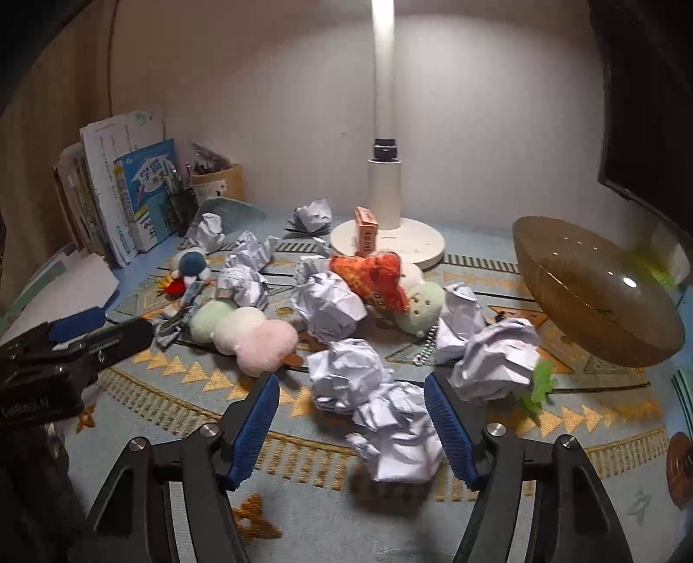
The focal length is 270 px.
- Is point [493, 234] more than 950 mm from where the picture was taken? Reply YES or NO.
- NO
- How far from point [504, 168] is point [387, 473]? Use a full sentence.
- distance from point [387, 473] to point [504, 168] is roughly 443 mm
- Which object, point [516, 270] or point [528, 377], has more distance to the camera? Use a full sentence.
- For point [516, 270] versus point [528, 377], the deeper object is point [516, 270].
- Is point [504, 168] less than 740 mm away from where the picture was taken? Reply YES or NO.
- YES
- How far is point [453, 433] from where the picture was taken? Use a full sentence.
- The range from the camera to point [453, 433] is 79 mm.
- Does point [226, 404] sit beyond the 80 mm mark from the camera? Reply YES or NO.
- YES
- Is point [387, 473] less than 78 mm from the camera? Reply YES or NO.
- NO
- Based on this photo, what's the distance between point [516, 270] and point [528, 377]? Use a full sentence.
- In the real scene, point [516, 270] and point [528, 377] are separated by 245 mm, point to point.
